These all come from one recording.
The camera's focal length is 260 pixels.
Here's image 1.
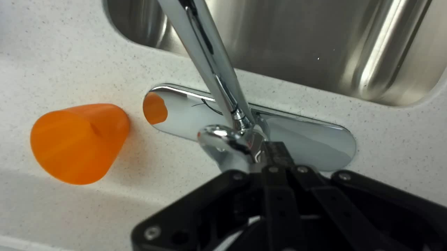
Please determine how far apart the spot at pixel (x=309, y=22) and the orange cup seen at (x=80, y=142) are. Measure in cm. ~36.8 cm.
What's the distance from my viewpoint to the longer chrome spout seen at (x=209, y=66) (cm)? ~18.9 cm.
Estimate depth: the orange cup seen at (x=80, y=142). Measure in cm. ~28.8 cm.
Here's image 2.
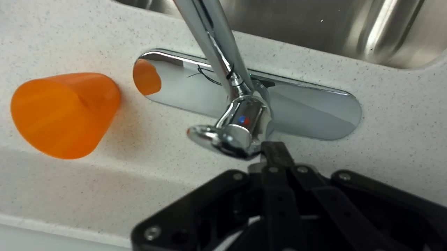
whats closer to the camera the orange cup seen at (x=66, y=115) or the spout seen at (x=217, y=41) The spout.
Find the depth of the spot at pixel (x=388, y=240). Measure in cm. ~7.6 cm.
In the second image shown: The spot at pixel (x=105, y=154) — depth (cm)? ~33.4 cm.
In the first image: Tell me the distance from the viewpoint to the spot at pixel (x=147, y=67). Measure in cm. ~29.1 cm.
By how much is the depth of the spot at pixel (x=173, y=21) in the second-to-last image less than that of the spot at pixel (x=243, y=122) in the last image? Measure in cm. 2.6 cm.
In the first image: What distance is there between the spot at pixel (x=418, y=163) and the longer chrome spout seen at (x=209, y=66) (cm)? ~28.6 cm.
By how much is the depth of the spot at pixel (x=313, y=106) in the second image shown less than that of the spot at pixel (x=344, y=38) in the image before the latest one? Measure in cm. 12.2 cm.
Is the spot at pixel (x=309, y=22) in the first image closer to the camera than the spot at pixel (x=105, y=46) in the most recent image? No.
